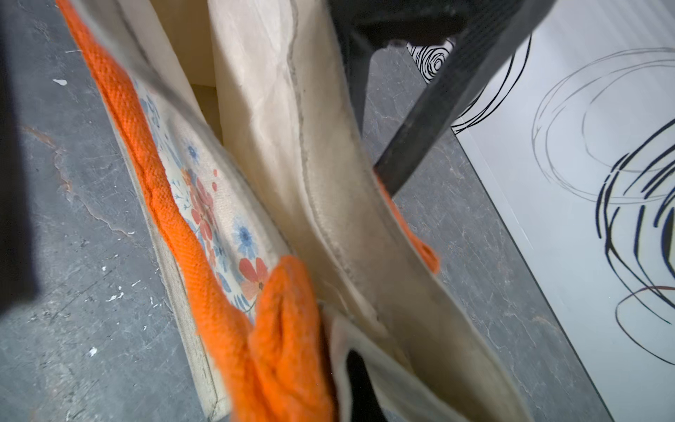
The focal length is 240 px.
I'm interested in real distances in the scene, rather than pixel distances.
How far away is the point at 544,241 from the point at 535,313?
0.410 feet

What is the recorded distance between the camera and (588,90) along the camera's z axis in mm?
355

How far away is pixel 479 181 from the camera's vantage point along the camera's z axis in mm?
494

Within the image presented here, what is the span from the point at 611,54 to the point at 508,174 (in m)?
0.198

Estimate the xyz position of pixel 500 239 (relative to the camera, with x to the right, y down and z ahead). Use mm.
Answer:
(316, 51, 439)

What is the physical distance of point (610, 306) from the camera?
39.4 cm

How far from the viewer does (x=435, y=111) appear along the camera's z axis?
0.063m

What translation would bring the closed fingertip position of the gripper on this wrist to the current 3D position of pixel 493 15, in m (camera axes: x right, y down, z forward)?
(0.038, -0.093, -0.040)

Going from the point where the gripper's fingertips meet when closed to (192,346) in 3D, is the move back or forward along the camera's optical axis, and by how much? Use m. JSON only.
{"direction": "forward", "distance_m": 0.124}

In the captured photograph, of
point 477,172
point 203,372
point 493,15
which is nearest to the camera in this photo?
point 493,15

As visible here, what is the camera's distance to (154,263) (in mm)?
230

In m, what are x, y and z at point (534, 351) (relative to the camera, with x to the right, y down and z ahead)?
(0.331, 0.216, 0.384)

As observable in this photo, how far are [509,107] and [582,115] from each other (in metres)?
0.102

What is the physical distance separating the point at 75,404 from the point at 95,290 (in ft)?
0.261

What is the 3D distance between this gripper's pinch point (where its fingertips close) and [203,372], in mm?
192

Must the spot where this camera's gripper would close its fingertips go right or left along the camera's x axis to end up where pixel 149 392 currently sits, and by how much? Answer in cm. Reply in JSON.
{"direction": "left", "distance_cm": 15.6}

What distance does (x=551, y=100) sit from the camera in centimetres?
39.1

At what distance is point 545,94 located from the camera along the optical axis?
394mm

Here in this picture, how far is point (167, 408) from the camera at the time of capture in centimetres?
20.2

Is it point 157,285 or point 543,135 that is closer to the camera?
point 157,285

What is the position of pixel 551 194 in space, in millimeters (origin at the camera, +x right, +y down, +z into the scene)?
(393, -25, 419)

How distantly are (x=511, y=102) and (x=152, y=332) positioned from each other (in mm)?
614

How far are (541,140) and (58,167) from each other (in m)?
0.661

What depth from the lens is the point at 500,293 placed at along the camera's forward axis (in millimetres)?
396

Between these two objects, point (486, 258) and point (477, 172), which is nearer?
point (486, 258)

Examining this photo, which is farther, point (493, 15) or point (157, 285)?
point (157, 285)

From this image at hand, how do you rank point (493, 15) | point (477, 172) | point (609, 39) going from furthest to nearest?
point (477, 172) → point (609, 39) → point (493, 15)
